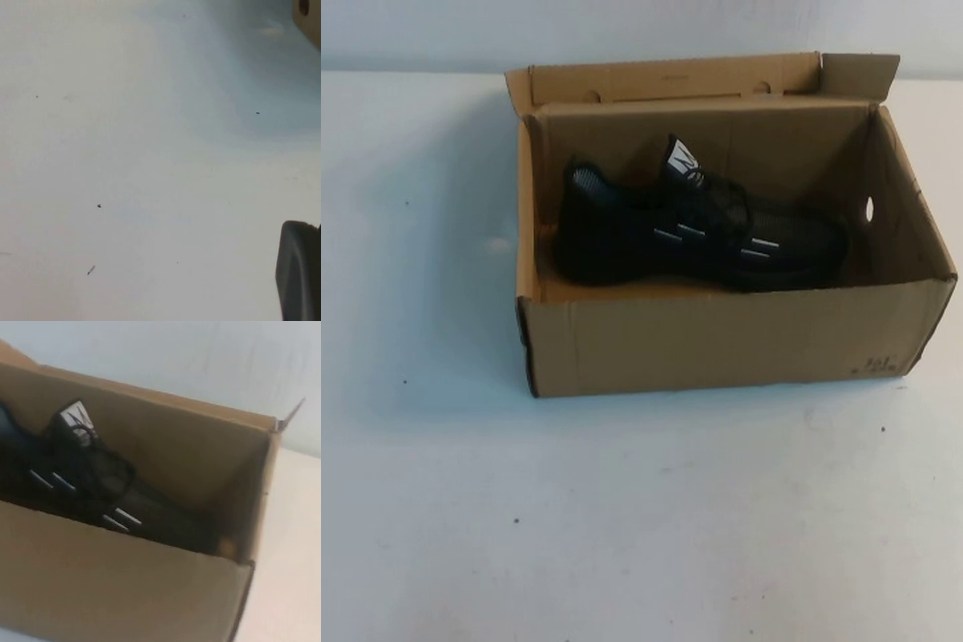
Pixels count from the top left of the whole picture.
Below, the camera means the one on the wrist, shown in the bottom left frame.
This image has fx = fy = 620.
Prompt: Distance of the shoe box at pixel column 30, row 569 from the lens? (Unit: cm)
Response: 44.6 cm

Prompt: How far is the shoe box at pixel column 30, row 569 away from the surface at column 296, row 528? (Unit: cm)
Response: 28.6 cm

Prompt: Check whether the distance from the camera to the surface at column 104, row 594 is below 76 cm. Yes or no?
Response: Yes

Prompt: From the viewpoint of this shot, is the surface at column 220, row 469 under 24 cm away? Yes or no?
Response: No

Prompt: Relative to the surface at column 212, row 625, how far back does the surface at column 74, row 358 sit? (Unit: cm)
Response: 40.4 cm

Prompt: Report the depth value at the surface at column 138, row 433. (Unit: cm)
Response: 59.6 cm

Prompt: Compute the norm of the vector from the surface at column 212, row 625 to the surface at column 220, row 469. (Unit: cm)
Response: 20.2 cm

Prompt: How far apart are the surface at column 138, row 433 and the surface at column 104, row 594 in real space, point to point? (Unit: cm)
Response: 20.2 cm

